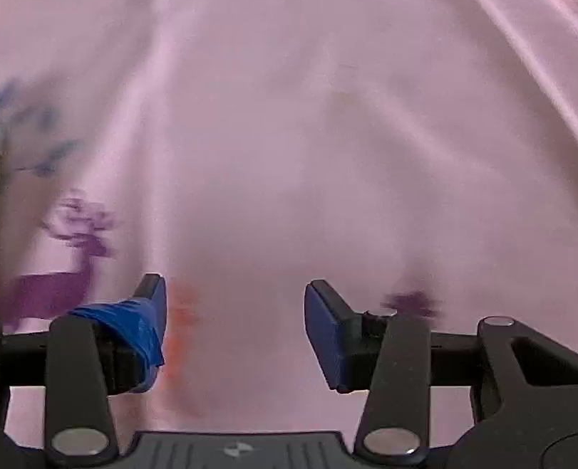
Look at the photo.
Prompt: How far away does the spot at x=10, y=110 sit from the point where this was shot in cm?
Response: 38.4 cm.

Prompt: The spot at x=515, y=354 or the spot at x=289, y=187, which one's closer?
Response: The spot at x=515, y=354.

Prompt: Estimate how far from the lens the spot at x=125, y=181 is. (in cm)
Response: 30.7 cm.

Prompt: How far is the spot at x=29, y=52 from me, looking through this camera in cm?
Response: 42.6 cm.

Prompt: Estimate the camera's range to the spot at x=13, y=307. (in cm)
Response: 26.9 cm.

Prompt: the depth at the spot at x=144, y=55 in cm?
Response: 37.0 cm.

